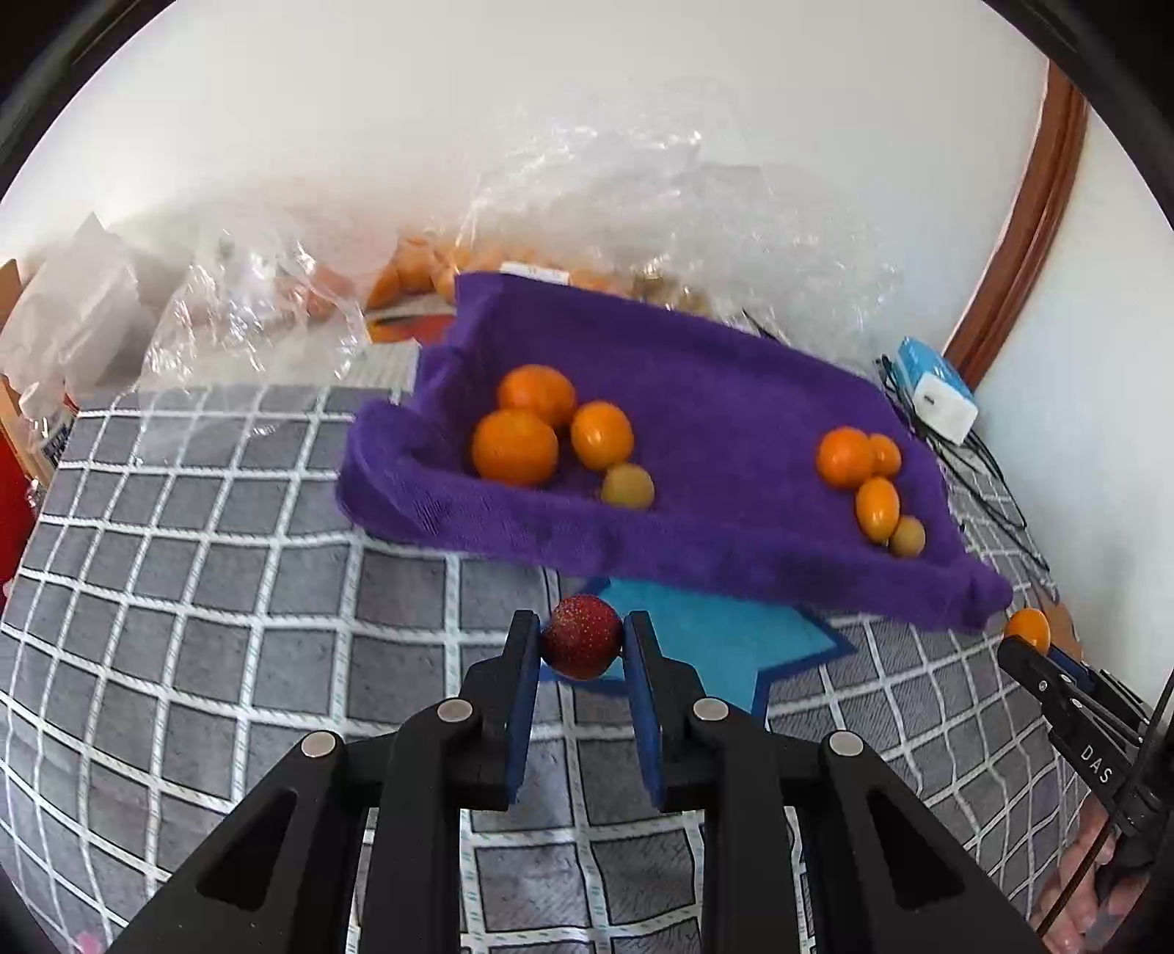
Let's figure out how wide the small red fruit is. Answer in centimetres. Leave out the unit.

2.1

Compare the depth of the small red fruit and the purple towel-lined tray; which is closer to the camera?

small red fruit

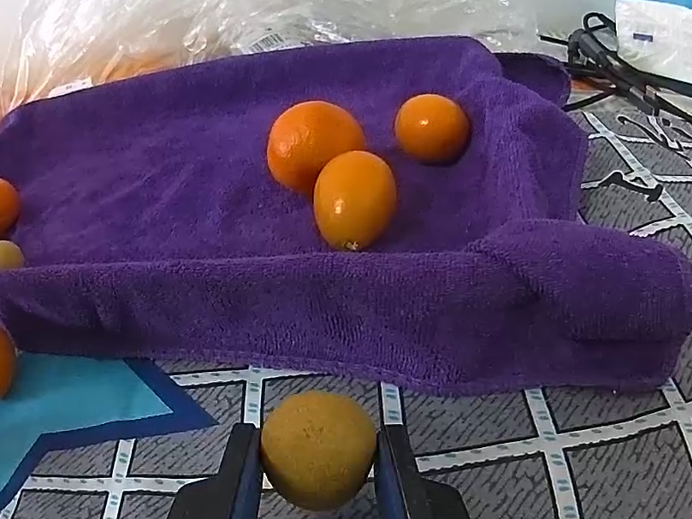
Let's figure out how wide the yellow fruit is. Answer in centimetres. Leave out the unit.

2.4

